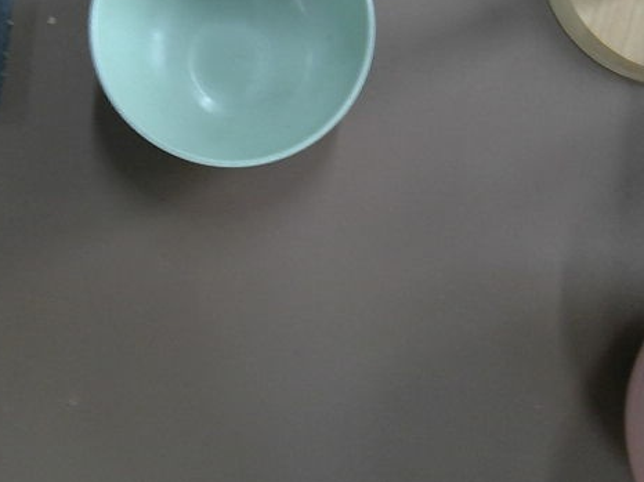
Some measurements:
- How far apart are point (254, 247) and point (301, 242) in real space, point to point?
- roughly 0.026 m
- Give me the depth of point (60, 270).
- Roughly 0.344 m from the viewpoint.
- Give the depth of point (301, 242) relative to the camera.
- That's 0.356 m.
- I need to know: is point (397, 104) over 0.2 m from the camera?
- Yes
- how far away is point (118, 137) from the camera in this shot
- Roughly 0.346 m.
